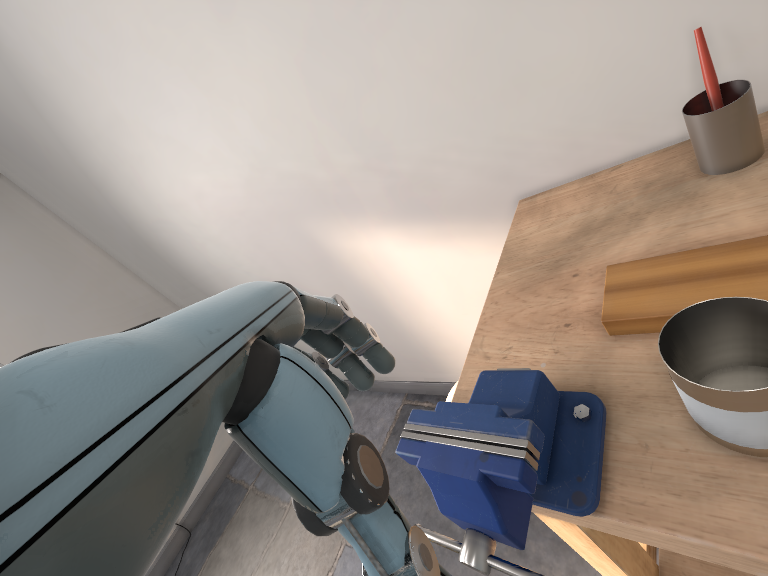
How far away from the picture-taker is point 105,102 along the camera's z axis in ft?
3.94

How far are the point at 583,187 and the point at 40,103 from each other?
185.7 cm

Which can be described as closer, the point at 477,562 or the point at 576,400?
the point at 477,562

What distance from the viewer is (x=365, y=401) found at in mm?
2156

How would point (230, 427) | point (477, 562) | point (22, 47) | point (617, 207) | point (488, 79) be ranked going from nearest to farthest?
point (230, 427) < point (477, 562) < point (617, 207) < point (488, 79) < point (22, 47)

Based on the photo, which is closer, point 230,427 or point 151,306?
point 230,427

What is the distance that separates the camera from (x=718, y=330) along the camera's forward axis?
1.096 feet

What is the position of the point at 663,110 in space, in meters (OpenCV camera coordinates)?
(0.463, -0.294, 0.607)

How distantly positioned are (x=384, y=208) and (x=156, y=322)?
0.98 metres

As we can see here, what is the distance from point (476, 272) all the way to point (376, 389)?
4.145ft

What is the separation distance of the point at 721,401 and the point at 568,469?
0.16 m

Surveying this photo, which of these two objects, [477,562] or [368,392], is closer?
[477,562]

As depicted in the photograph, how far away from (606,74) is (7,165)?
272.9cm

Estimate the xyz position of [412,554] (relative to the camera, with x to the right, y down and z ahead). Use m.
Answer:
(0.009, 0.082, 0.112)

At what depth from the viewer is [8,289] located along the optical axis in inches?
79.00

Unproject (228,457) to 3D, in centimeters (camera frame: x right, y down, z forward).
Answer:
(-110.5, 120.4, 260.5)

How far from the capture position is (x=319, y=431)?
10.3 cm

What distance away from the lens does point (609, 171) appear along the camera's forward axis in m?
0.70

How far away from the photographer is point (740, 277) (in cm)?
38.2

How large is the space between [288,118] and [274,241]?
1.845 feet

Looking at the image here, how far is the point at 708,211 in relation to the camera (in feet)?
1.63

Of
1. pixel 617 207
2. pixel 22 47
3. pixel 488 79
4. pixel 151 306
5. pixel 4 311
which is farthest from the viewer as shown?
pixel 151 306

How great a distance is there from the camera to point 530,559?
1.11m
